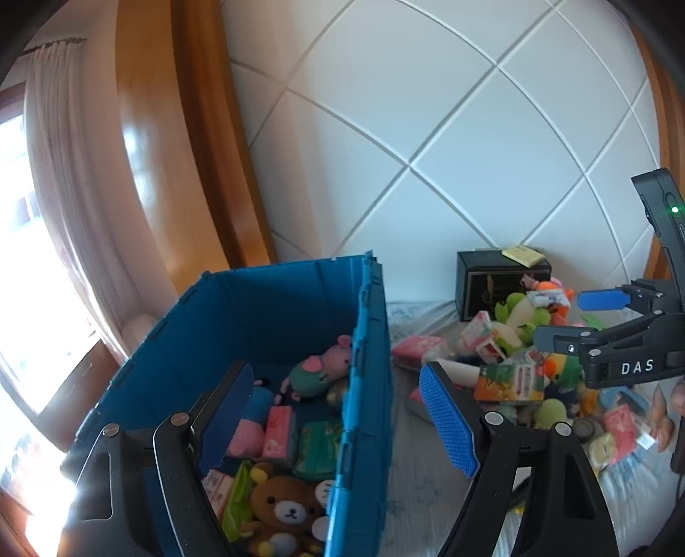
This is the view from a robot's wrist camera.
Q1. At what distance from the camera does point (409, 76) appear?
A1. Approximately 19.7 inches.

Q2. Which is more close to camera, point (376, 473) or point (334, 158)?
A2. Point (376, 473).

Q3. How far does point (415, 262) sit from point (376, 473)?
A3. Approximately 27.1 inches.

Q4. At what distance from the camera does point (415, 262) appear?
A4. Approximately 31.3 inches.

Q5. Tell me the distance from the viewpoint to point (498, 330).
A5. Approximately 21.1 inches.

Q6. Estimate how far from the lens point (229, 504) is.
A6. Approximately 11.7 inches.

Q7. What's the range from the camera to point (217, 201)?
A7. Approximately 26.9 inches.

